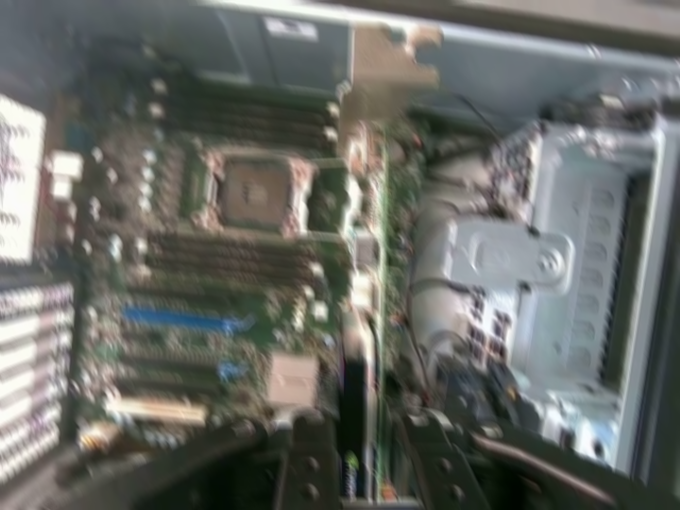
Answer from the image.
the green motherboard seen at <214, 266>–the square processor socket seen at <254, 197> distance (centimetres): 6.9
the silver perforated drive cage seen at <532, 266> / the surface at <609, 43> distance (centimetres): 14.1
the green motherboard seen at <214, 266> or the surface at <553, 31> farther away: green motherboard seen at <214, 266>
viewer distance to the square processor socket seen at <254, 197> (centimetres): 36.4
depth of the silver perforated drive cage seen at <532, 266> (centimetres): 29.4
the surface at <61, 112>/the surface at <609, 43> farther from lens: surface at <61, 112>
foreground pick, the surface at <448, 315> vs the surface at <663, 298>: surface at <663, 298>
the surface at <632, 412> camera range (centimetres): 23.3
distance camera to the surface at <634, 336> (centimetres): 23.1
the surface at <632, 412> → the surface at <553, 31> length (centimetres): 21.5
